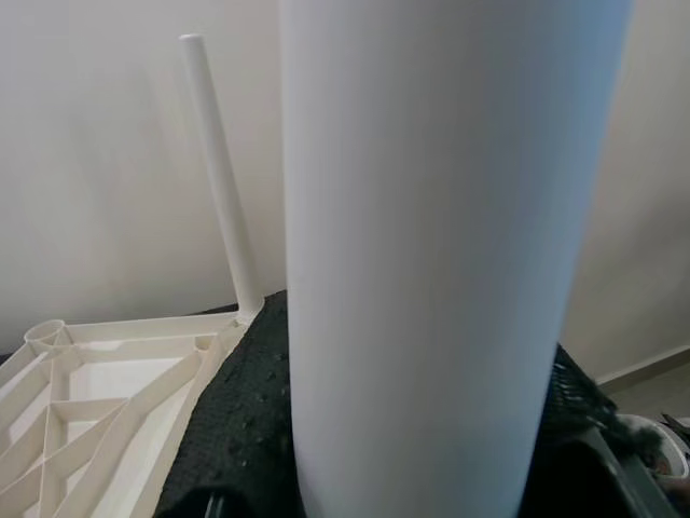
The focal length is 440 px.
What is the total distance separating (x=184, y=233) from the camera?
71.1cm

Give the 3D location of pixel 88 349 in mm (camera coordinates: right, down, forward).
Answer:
(-366, 133, 622)

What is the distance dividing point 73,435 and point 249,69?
0.54m

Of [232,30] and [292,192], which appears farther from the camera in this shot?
[232,30]

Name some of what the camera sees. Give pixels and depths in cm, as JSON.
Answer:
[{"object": "table leg", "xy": [431, 271], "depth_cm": 5.7}]

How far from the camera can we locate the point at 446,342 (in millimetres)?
61

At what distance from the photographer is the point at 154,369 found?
1.922 ft

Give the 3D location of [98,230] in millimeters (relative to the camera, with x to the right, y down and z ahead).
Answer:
(-375, -39, 663)

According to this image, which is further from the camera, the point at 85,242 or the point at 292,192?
the point at 85,242

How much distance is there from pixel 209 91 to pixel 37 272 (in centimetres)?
40.7

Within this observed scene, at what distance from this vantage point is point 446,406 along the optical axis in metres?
0.07

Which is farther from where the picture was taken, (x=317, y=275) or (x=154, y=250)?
(x=154, y=250)

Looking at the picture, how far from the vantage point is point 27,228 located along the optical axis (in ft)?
2.06

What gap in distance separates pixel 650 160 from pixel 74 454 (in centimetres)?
101.0

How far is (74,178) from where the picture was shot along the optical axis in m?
0.63

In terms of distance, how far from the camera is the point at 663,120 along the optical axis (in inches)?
31.40

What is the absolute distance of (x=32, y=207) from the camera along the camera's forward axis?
620 millimetres

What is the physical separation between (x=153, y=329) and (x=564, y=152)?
26.32 inches
